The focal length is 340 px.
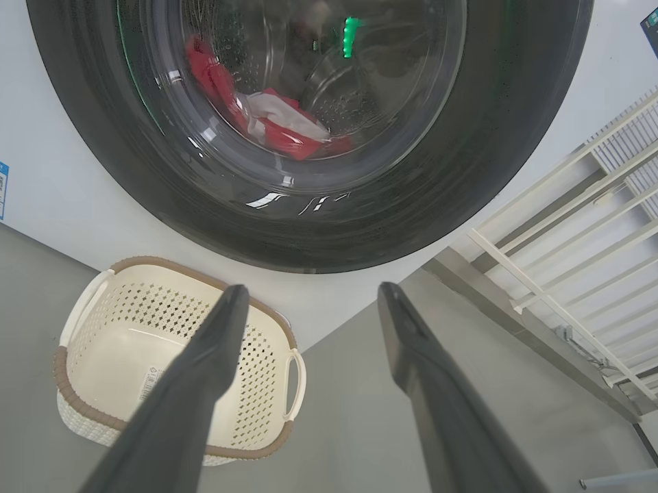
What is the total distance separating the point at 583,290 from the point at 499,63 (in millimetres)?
1936

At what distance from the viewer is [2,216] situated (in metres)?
0.466

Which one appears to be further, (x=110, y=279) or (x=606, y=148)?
(x=606, y=148)

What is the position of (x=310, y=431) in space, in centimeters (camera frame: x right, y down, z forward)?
(-3.5, 36.4, 63.0)

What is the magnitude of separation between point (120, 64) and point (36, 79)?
0.115m

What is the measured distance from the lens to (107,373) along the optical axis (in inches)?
18.34

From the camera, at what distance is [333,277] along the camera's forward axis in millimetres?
523

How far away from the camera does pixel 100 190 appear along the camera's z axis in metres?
0.435

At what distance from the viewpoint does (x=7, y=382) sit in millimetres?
384

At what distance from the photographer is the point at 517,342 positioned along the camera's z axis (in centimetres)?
176.3

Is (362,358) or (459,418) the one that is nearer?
(459,418)

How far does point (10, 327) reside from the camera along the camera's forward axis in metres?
0.424

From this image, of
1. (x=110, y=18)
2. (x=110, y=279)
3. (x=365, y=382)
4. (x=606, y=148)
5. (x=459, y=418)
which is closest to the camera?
(x=459, y=418)

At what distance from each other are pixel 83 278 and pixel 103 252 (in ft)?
0.252

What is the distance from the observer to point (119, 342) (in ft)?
1.659

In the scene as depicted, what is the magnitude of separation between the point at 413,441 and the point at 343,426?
22.6cm

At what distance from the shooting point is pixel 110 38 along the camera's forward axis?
31.7cm

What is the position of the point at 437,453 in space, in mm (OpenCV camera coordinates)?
(20, 39, 60)

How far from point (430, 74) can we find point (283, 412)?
468mm

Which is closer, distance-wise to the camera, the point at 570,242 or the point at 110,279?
the point at 110,279

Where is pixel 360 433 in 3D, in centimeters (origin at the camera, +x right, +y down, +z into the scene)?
(7.0, 41.1, 71.0)

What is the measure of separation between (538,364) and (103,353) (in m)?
1.975

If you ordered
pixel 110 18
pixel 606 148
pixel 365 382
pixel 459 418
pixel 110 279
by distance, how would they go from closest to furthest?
pixel 459 418 → pixel 110 18 → pixel 110 279 → pixel 365 382 → pixel 606 148
